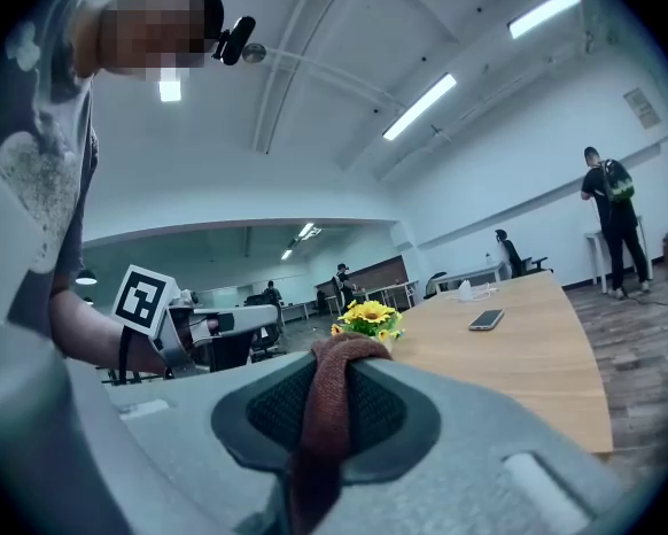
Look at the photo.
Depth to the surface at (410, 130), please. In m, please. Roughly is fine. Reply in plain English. 2.5 m or so.
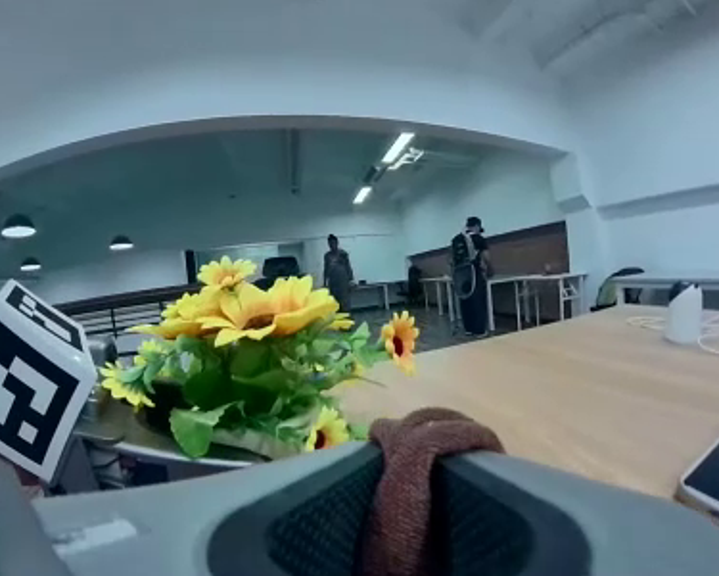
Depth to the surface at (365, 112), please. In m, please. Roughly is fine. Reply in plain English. 2.1 m or so.
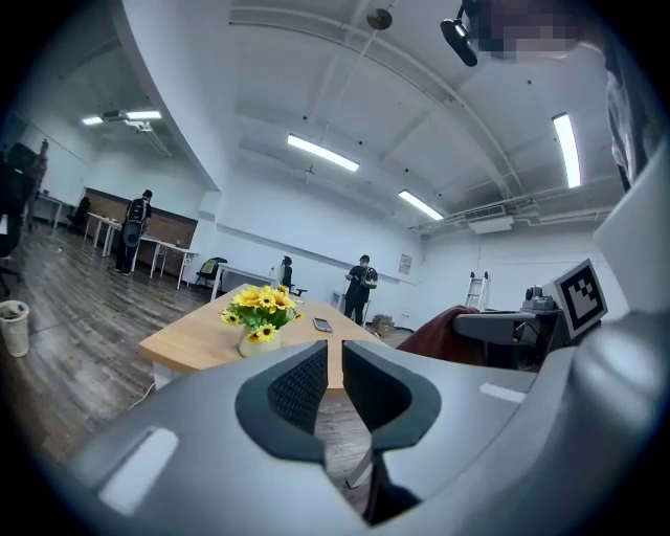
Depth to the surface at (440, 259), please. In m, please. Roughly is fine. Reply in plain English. 4.1 m or so.
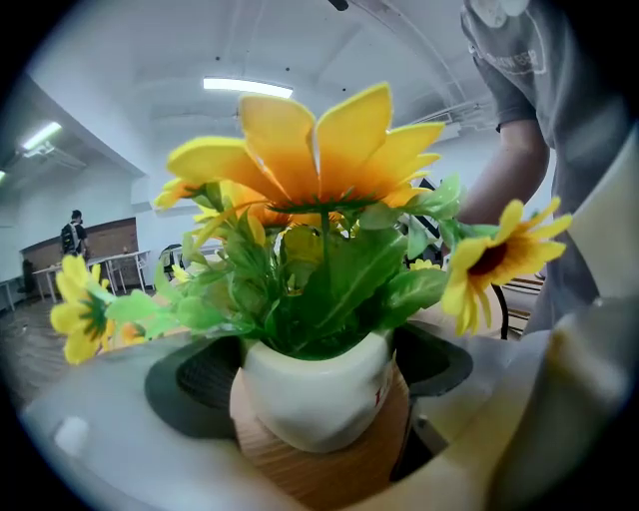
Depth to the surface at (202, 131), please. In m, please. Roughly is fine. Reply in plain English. 2.1 m or so.
